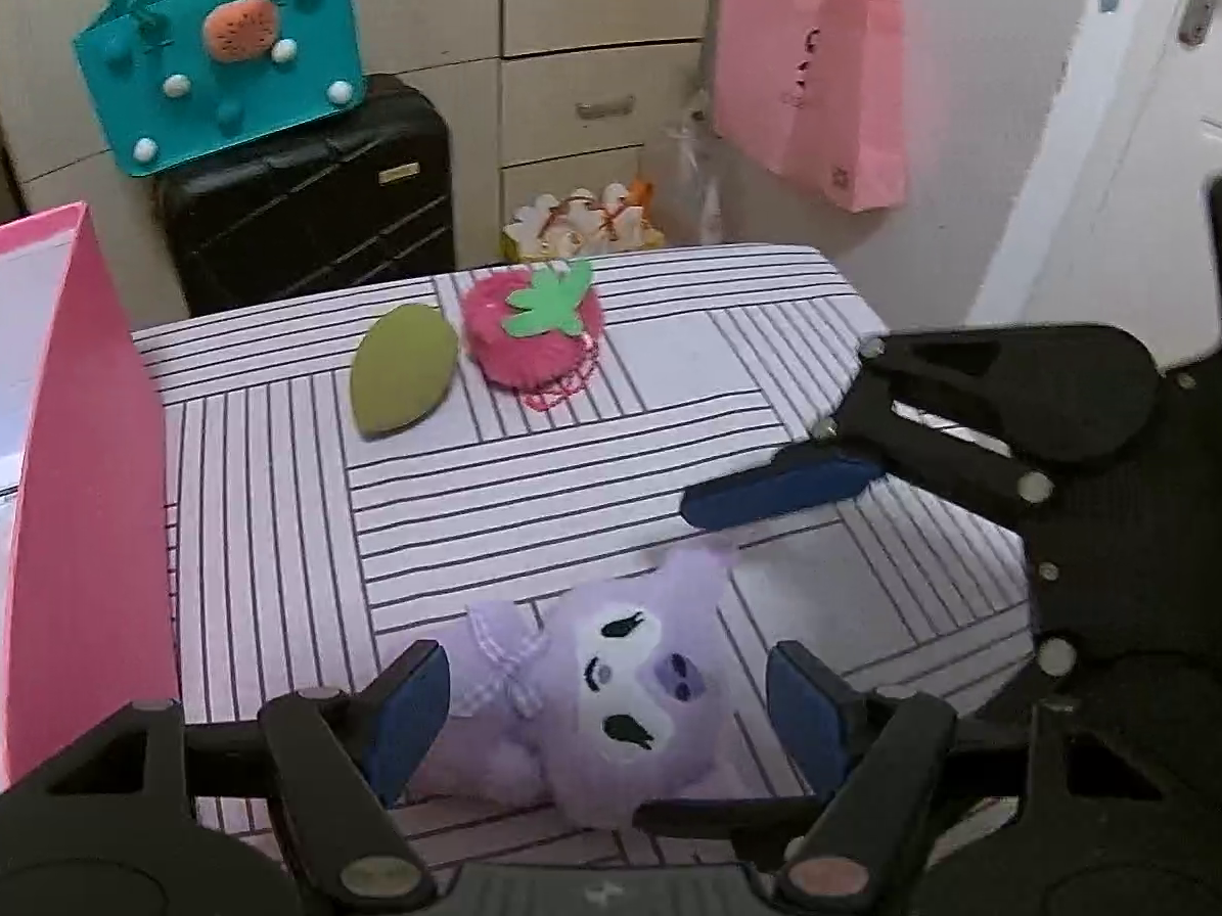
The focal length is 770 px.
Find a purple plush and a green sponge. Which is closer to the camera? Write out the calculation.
Purple plush: at (604, 712), depth ≈ 18.9 cm
Green sponge: at (406, 356), depth ≈ 28.2 cm
Comparison: 18.9 < 28.2
Closer to the camera: purple plush
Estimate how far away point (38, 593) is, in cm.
12.9
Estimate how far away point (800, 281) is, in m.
0.388
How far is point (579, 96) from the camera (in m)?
1.052
